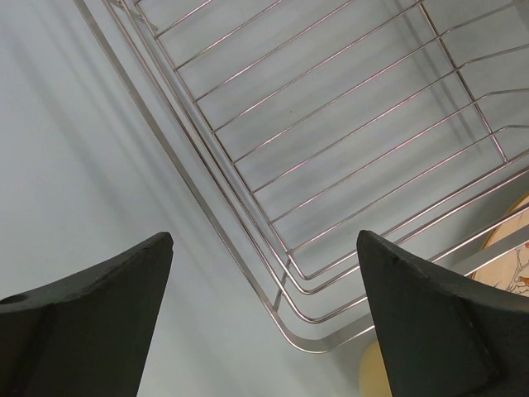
* **depth of the beige bird-patterned plate located at (x=507, y=273) (inches):** 11.1
* **L/R of the beige bird-patterned plate located at (x=507, y=273) w.r.t. gripper:** right
